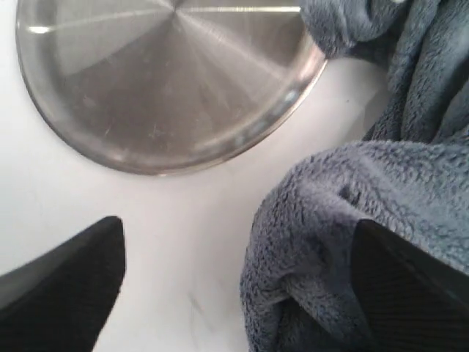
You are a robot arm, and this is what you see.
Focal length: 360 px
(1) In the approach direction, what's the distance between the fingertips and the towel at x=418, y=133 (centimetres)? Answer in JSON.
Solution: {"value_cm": 9.0}
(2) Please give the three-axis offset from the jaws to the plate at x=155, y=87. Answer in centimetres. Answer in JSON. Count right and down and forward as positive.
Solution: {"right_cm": -6.2, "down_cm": -2.8, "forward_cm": 19.0}
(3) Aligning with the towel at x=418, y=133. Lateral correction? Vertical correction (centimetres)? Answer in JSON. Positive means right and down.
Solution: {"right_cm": 10.0, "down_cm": -1.8}
